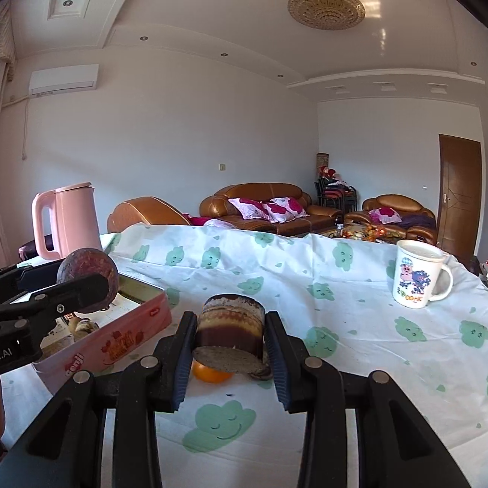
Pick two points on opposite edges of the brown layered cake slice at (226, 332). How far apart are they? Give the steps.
Physical size ≈ 3.0 cm
Opposite edges: (196, 332), (262, 333)
Apparent size = √((262 - 196)² + (333 - 332)²) = 66 px
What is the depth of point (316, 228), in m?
2.965
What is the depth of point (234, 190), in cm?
299.8
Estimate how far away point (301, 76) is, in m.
2.926
